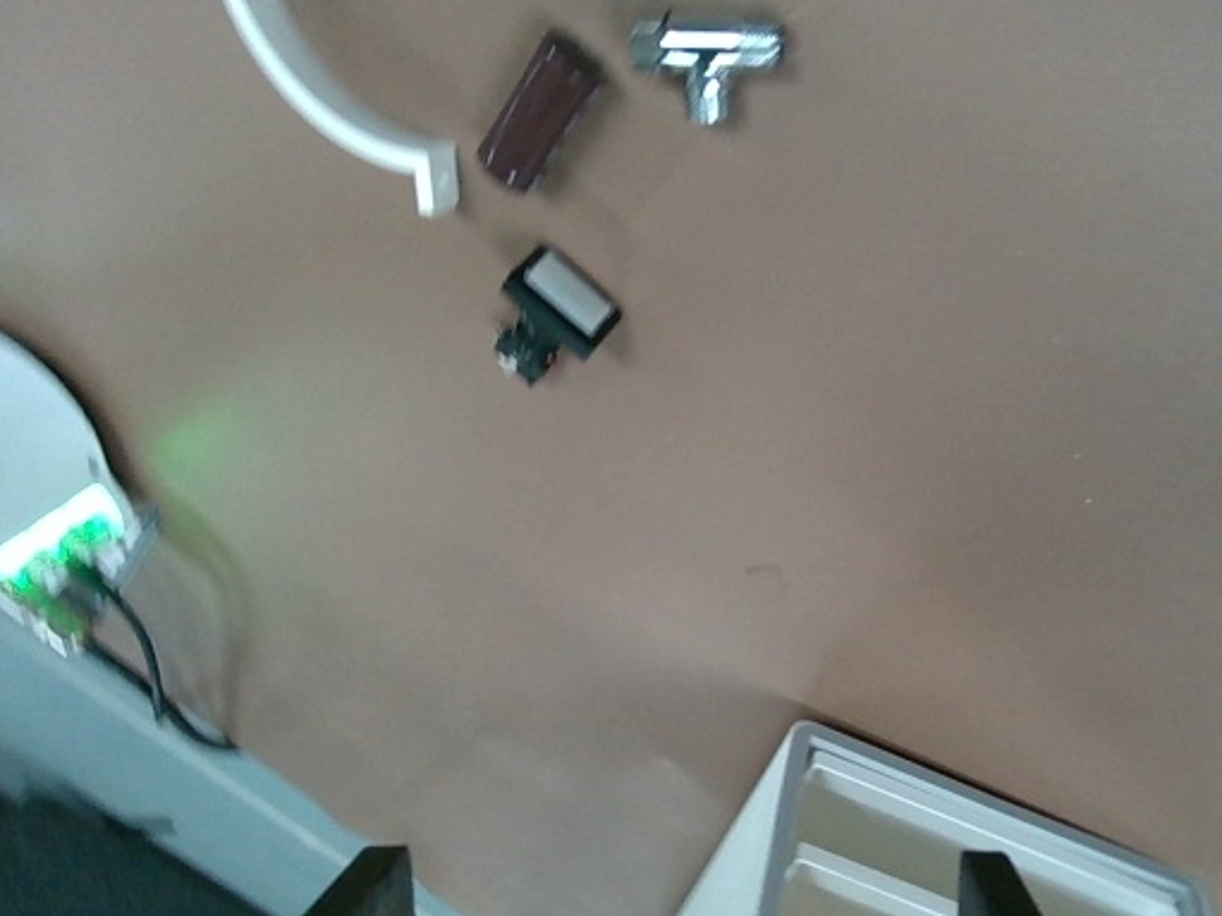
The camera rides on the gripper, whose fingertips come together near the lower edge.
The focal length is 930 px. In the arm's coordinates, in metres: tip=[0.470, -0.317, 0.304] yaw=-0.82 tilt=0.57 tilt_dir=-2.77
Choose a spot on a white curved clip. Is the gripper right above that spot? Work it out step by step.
White curved clip: at (271, 37)
Where the gripper would land: (875, 294)
Gap right in the image ~ -0.263 m
Gap up in the image ~ 0.103 m
Image right, in the arm's axes = (cos(yaw), sin(yaw)) = (cos(-0.82), sin(-0.82)) = (0.682, -0.731)
Image up, in the arm's axes = (-sin(yaw), cos(yaw)) = (0.731, 0.682)
Move = gap right * image right + gap up * image up = -0.263 * (0.682, -0.731) + 0.103 * (0.731, 0.682) = (-0.104, 0.262) m
Goal = tip + move = (0.470, -0.317) + (-0.104, 0.262) = (0.366, -0.055) m
Distance to move = sqrt((-0.104)**2 + 0.262**2) = 0.282 m
Lined up (within 0.02 m)? 0.282 >= 0.02, so no
